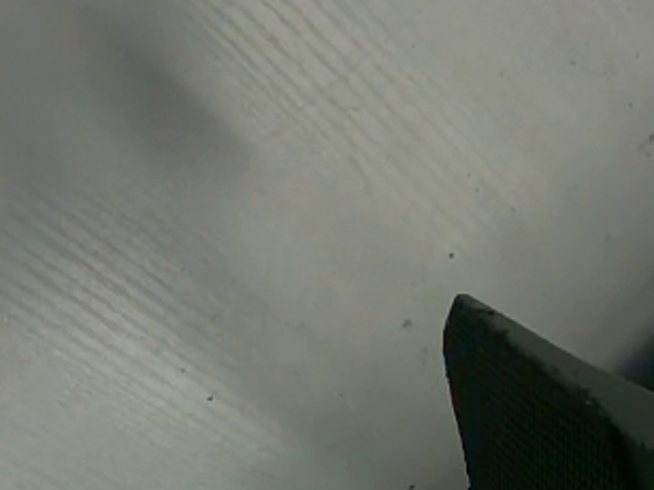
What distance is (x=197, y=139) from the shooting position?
0.202 meters

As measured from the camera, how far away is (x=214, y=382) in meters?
0.228

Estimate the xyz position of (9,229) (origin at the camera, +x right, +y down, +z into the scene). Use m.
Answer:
(-0.077, -0.004, 0.195)

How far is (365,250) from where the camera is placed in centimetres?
22.7

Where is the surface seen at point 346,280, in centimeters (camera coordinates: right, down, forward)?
(0.5, 0.9, 22.9)

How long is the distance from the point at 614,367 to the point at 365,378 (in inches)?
3.20

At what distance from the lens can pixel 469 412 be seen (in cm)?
13.4

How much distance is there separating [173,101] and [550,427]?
0.129 m

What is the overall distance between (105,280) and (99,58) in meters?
0.056

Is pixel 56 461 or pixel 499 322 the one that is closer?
pixel 499 322

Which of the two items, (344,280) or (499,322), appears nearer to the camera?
(499,322)

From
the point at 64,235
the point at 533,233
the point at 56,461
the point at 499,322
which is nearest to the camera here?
the point at 499,322

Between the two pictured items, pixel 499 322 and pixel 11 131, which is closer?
pixel 499 322

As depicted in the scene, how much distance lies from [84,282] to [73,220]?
0.055ft

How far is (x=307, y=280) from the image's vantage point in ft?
0.739

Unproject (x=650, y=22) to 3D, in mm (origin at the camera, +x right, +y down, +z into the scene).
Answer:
(86, -59, 230)

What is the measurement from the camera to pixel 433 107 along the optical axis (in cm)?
21.9

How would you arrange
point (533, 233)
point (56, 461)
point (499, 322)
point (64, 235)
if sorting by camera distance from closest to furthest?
point (499, 322) → point (64, 235) → point (56, 461) → point (533, 233)

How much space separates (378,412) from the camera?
247 millimetres

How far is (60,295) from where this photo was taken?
0.205 metres

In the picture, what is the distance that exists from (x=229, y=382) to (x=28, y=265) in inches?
2.52

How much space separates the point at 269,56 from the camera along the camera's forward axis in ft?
0.659
